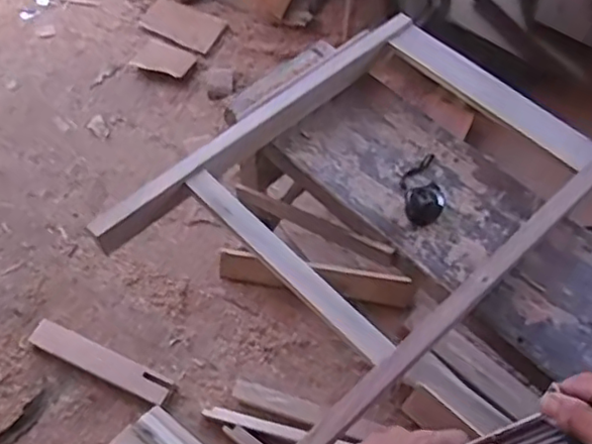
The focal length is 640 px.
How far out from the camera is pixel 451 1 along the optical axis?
177.4cm

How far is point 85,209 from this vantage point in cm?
170.0

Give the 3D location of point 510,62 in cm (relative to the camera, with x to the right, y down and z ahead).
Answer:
(60.9, -45.4, 182.4)

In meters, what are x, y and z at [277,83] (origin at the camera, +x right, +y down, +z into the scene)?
(-0.036, -0.271, 1.252)

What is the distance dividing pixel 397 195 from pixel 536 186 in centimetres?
49.2

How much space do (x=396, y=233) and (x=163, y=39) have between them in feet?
4.13

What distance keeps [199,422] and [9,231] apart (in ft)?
2.41

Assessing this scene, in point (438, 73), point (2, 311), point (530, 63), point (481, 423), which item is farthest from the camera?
point (530, 63)

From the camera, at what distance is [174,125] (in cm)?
184.6

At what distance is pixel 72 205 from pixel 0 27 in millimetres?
795

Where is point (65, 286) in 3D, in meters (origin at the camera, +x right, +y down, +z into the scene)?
(-0.576, 0.160, 1.592)

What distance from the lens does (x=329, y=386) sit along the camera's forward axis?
1.45 meters

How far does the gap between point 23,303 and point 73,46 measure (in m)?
0.91

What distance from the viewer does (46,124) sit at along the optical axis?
184.4cm

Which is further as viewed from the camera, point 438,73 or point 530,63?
point 530,63

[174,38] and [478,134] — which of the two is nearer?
[478,134]

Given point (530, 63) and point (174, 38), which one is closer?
point (530, 63)

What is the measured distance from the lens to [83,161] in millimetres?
1773

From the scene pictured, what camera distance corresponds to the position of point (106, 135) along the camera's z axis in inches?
71.80

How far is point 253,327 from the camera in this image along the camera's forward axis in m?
1.52

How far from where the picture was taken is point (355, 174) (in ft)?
3.80

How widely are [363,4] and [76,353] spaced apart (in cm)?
124.1

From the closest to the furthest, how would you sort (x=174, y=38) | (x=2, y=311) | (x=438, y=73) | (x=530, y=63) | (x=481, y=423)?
(x=438, y=73) < (x=481, y=423) < (x=2, y=311) < (x=530, y=63) < (x=174, y=38)
